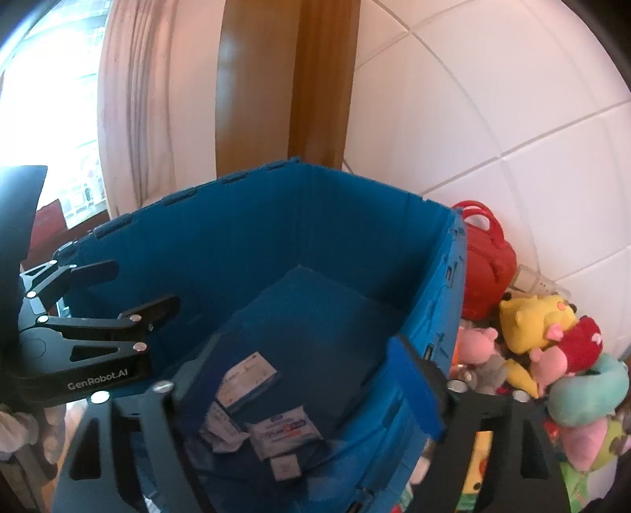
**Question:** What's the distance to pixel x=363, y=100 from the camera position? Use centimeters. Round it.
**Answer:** 58 cm

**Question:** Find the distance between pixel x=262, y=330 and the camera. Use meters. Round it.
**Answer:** 0.51 m

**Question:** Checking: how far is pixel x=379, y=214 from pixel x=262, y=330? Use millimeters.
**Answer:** 360 mm

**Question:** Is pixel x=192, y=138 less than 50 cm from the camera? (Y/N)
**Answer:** N

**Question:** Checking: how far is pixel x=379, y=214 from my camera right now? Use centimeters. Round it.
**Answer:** 53 cm

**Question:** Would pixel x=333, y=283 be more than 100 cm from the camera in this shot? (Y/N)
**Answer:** N

